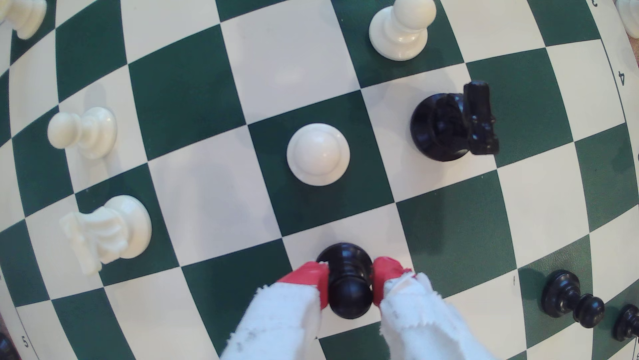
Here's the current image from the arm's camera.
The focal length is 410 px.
Prompt: What's the distance from my viewpoint to the point at [564, 113]?
Response: 12.8 cm

Prompt: What distance separates the point at [216, 218] from the camera?
Response: 12.7 cm

Prompt: Let me check the distance from the point at [216, 218] to the point at [565, 74].
Response: 13.6 cm

Prompt: How far does the camera sit from the point at [565, 74]?
Response: 12.7 cm

Prompt: What is the depth value of the point at [425, 229]?
Response: 12.9 cm

